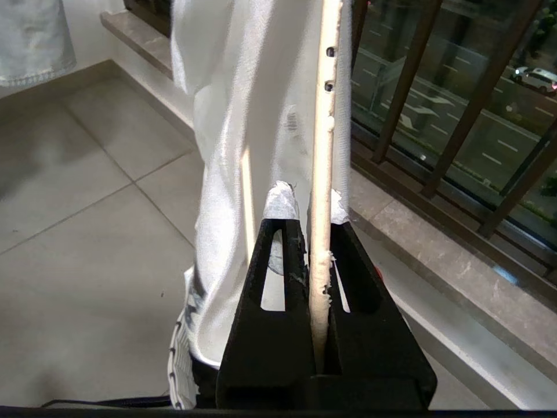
(1) Is pixel 148,155 set back farther from the camera than pixel 441,71? True or false?
Solution: true
(2) Which of pixel 428,195 and pixel 25,116 is at the front, depth-wise?
Solution: pixel 428,195
(3) What is the depth value of pixel 120,100?
Solution: approx. 1.329 meters
(4) Looking at this photo, what's the depth of pixel 469,86?
Solution: approx. 0.630 meters
